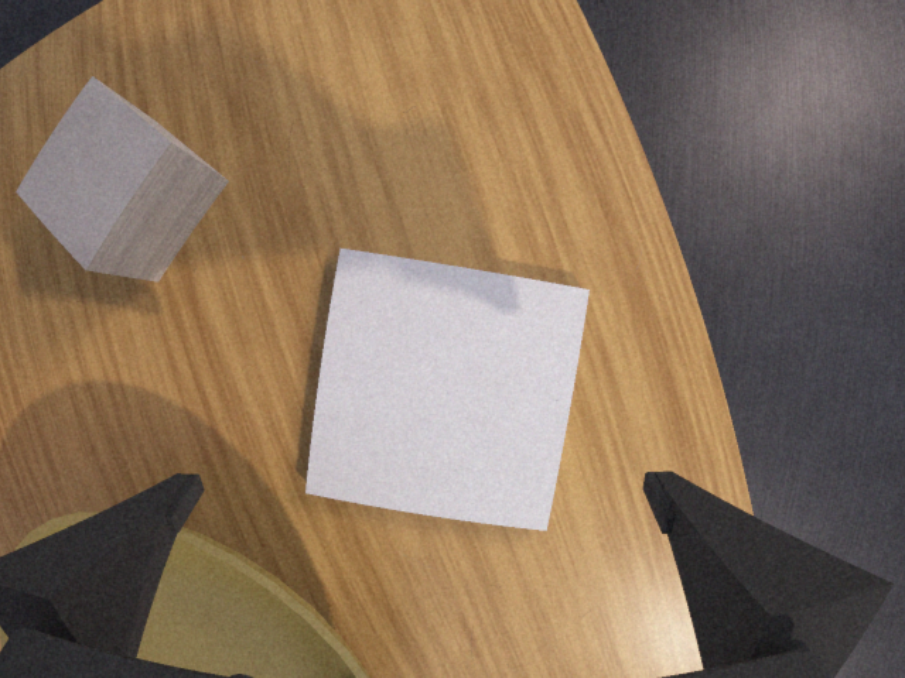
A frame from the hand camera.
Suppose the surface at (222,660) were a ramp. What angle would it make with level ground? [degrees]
0
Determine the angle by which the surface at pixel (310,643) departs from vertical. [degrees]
55
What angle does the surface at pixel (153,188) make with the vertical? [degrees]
0
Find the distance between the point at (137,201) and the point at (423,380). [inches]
3.8
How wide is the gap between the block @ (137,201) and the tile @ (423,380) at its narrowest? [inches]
1.9
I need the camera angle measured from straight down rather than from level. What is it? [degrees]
1
